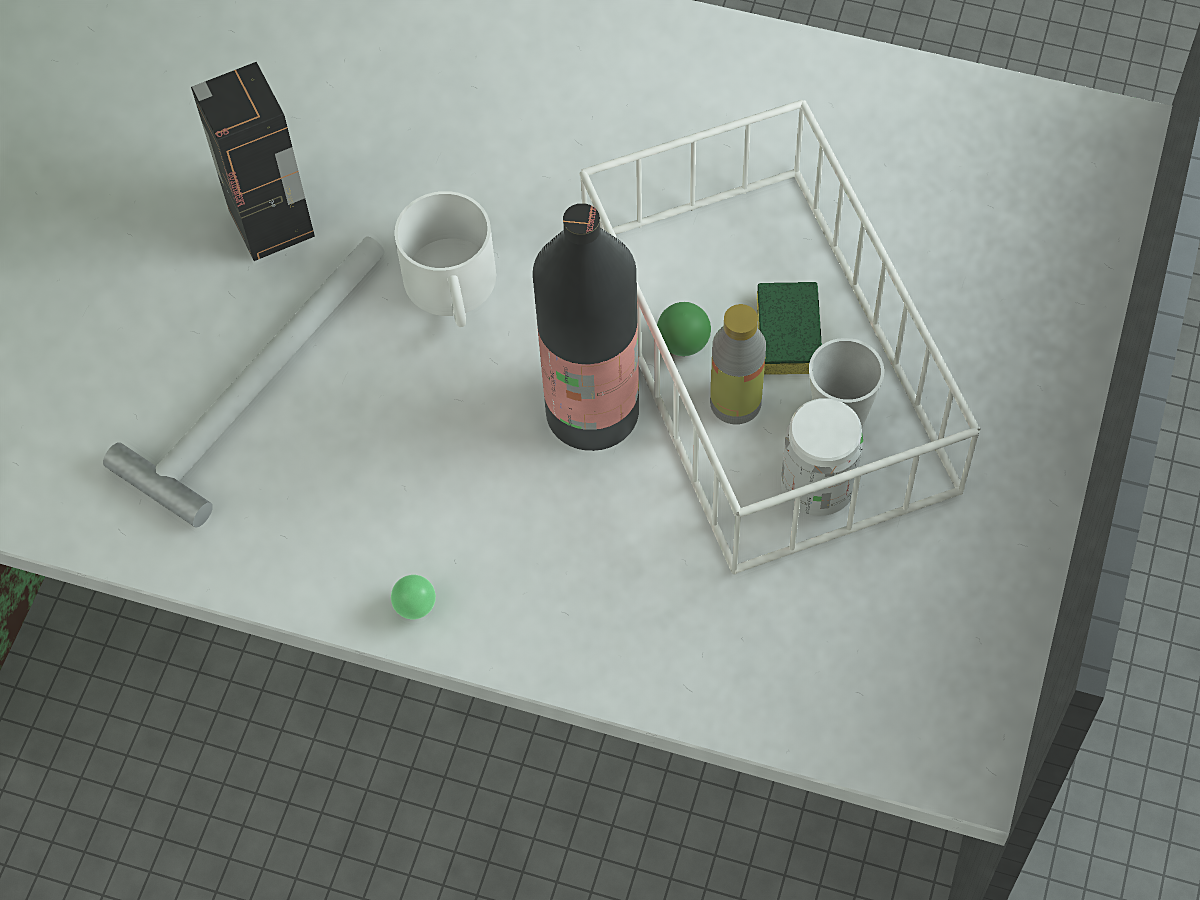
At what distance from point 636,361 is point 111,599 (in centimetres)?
115.4

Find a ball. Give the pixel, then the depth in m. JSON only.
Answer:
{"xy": [684, 328], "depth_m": 1.975}

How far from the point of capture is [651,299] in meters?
2.048

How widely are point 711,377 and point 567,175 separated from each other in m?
0.306

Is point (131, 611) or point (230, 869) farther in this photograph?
point (131, 611)

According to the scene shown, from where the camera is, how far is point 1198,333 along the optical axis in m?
2.940

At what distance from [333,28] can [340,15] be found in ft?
0.061

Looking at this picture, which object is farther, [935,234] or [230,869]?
[230,869]

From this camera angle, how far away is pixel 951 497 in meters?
1.930

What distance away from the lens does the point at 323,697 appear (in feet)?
8.892

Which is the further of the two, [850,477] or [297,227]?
[297,227]

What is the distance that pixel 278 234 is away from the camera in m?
2.064

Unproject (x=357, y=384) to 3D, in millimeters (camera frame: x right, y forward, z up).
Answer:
(-230, 2010, 62)

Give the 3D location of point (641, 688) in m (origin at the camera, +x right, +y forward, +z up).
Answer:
(0.036, 1.852, -0.209)

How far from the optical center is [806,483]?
1877 mm

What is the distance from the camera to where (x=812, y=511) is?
1.917 meters

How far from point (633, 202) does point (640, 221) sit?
33 mm

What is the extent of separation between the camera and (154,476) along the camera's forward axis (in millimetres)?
1937
